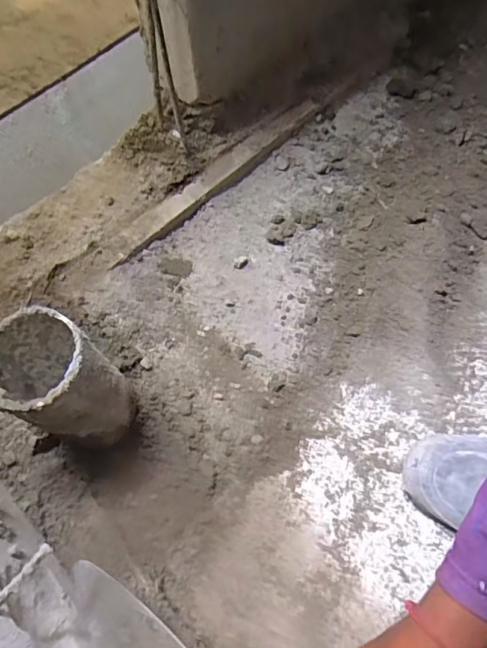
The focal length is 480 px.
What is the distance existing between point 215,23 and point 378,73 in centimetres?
31.5

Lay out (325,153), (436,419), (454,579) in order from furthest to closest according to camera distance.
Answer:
(325,153)
(436,419)
(454,579)

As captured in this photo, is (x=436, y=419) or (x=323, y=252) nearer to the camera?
(x=436, y=419)

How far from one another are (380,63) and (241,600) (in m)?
0.788

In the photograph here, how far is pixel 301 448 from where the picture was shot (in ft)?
1.795

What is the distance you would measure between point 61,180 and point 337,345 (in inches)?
64.12

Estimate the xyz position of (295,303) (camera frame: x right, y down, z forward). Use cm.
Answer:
(6.6, -2.7, 62.2)

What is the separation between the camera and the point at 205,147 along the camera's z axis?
2.292 feet

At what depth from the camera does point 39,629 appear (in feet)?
1.138

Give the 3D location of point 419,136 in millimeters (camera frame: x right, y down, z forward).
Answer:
(256, -273, 707)

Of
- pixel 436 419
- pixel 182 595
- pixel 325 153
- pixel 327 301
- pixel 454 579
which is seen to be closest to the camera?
pixel 454 579

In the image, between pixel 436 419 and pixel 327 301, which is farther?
pixel 327 301

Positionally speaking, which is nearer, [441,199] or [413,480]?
[413,480]

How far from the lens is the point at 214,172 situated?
0.681 metres

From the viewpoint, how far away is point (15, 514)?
43.7 centimetres

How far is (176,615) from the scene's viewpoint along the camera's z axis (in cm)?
45.8

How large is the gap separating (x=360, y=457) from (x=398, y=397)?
3.34 inches

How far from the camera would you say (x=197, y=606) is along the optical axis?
18.81 inches

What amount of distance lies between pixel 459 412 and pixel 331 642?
0.276 meters

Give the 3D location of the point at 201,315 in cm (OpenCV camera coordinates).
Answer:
(-5.5, -1.1, 62.0)

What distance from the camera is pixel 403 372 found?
0.578 m

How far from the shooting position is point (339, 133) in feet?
2.405

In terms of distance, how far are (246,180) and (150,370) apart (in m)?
0.316
